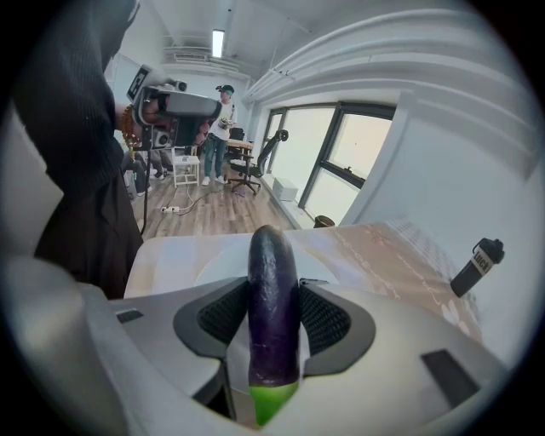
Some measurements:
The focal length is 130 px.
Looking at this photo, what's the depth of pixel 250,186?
7.8 ft

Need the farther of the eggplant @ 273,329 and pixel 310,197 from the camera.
pixel 310,197

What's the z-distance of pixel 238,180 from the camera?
7.8 ft

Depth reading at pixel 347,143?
4.5 ft

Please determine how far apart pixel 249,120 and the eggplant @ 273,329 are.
16.2 ft

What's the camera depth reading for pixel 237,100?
10.4 ft

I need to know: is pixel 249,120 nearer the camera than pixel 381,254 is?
no

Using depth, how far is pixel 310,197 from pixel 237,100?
12.8 ft

